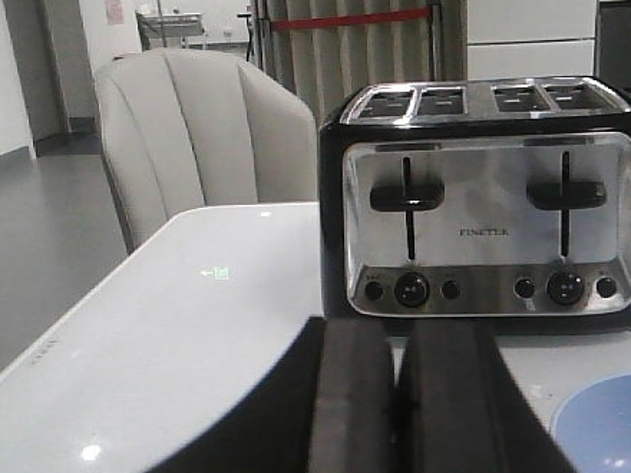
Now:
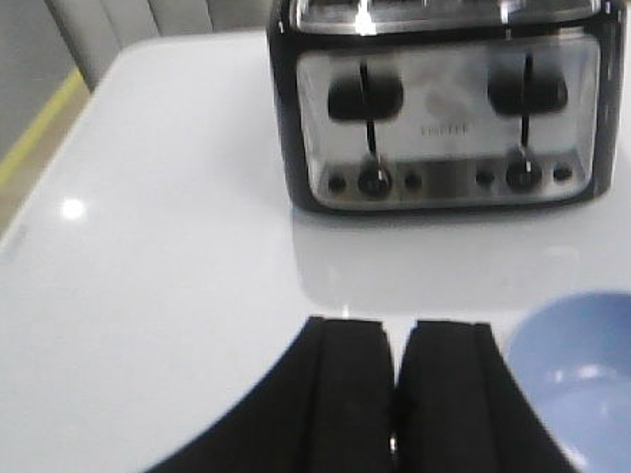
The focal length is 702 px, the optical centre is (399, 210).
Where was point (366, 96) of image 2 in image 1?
[407, 190]
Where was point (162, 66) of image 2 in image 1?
[212, 221]
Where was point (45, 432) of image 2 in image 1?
out of view
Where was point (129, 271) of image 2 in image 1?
[150, 373]
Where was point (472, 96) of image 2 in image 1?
[511, 196]
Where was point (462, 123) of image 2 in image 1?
[501, 226]
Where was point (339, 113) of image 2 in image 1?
[380, 206]
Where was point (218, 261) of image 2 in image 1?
[243, 366]
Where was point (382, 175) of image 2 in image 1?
[419, 281]
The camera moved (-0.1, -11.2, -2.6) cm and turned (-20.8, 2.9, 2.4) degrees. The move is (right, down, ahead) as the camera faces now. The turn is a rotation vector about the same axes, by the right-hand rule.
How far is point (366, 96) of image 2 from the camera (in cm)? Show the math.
Same point in image 1: (407, 190)
Lens distortion: small
With the camera's turn undone = (407, 190) rotated by (20.8, -2.9, -2.4) degrees = (364, -79)
Shift in y = -79 - 96 = -175 px
Pixels from centre = -79 - 210 = -289 px
Depth = (focal length * move down - pixels from centre * move ahead) / shift = (702 * (-11.2) - (-289) * (-2.6)) / (-175) = (-7862.4 - 751.4) / (-175) = -8613.8 / (-175) = 49.2 cm
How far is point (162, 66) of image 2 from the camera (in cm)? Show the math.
Same point in image 1: (212, 221)
Lens distortion: small
With the camera's turn undone = (212, 221) rotated by (20.8, -2.9, -2.4) degrees = (155, -36)
Shift in y = -36 - 66 = -102 px
Pixels from centre = -36 - 210 = -246 px
Depth = (focal length * move down - pixels from centre * move ahead) / shift = (702 * (-11.2) - (-246) * (-2.6)) / (-102) = (-7862.4 - 639.6) / (-102) = -8502 / (-102) = 83.4 cm
